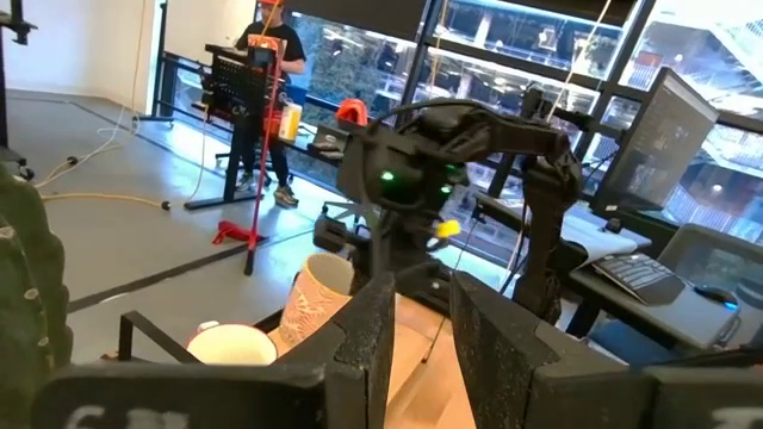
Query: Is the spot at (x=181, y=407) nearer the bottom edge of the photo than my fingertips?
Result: Yes.
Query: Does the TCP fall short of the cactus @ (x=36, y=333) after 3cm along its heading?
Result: Yes.
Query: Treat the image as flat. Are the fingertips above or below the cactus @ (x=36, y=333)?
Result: Above.
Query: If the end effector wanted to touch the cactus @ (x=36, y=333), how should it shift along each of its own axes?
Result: 18.4cm left, 6.3cm down and 6.2cm forward.
